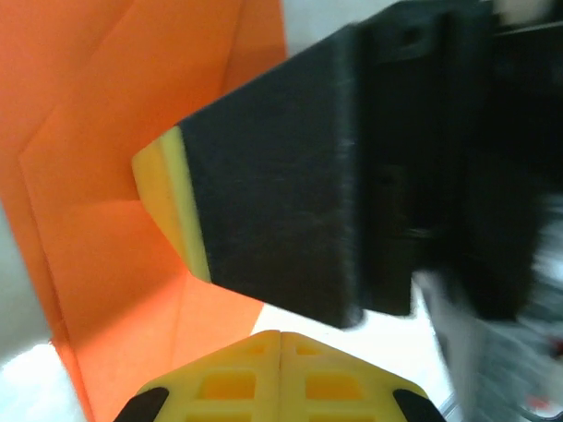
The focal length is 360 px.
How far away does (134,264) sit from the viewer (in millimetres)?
109

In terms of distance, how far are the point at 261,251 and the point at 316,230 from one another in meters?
0.011

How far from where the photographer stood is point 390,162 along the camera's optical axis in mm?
63

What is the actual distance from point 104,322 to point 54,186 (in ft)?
0.140

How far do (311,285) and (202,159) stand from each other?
0.030m

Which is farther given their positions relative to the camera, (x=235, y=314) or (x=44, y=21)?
(x=235, y=314)

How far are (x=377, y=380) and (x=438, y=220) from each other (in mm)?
31

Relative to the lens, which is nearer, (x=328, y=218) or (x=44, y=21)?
(x=328, y=218)

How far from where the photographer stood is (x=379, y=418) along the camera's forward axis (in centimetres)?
5.6

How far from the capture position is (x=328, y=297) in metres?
0.069

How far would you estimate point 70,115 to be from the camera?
92mm

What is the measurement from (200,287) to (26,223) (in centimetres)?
5.5

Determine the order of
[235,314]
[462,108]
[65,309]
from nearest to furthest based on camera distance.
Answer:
1. [462,108]
2. [65,309]
3. [235,314]

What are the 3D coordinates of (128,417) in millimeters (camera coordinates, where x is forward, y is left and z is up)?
(55, 24, -32)

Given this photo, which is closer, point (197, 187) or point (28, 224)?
point (197, 187)

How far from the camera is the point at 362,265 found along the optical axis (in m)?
0.068

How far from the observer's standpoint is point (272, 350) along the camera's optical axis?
78 mm

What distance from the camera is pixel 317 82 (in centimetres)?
5.6

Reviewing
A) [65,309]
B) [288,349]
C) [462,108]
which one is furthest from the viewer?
[65,309]

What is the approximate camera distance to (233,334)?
137 millimetres

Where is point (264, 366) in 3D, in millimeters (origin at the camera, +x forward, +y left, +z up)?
(72, 3, -31)

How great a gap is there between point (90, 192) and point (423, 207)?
0.278 ft

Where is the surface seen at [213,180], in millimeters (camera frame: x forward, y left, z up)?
(64, 12, 5)
